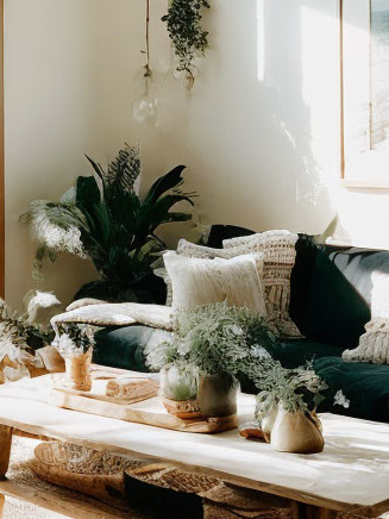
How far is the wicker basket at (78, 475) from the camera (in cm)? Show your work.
Opposite edges: (33, 453), (124, 482)
True size ≈ 29.1 cm
Size in pixels = √((124 - 33)² + (482 - 453)²) = 96 px
Focal length ≈ 980 px
Distance from the camera = focal length × true size / size in pixels = 980 × 29.1 / 96 = 297.1 cm
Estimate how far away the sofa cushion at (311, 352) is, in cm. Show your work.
Opposite edges: (271, 354), (344, 348)
True size ≈ 29.6 cm
Size in pixels = √((344 - 271)² + (354 - 348)²) = 73 px
Distance from the camera = focal length × true size / size in pixels = 980 × 29.6 / 73 = 397.4 cm
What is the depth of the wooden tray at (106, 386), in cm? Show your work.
Opposite edges: (52, 382), (159, 389)
True size ≈ 33.3 cm
Size in pixels = √((159 - 52)² + (389 - 382)²) = 107 px
Distance from the camera = focal length × true size / size in pixels = 980 × 33.3 / 107 = 305.0 cm
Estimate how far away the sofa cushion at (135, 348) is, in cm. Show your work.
Opposite edges: (96, 334), (156, 345)
True size ≈ 26.3 cm
Size in pixels = √((156 - 96)² + (345 - 334)²) = 61 px
Distance from the camera = focal length × true size / size in pixels = 980 × 26.3 / 61 = 422.5 cm
